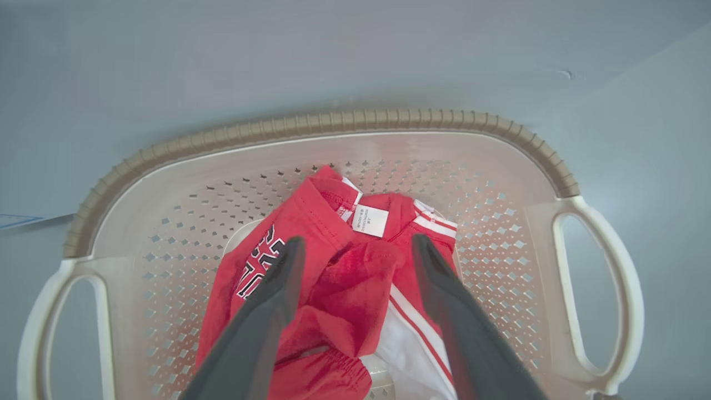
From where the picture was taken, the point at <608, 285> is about 0.335 m away.
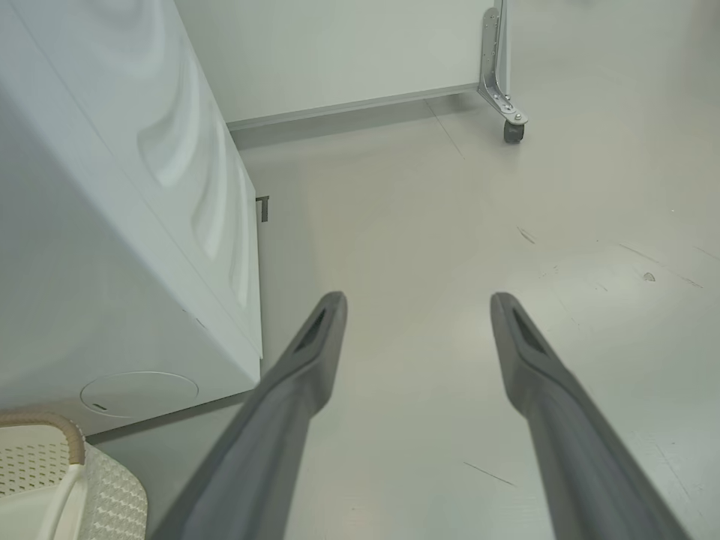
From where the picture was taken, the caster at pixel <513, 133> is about 0.789 m away.
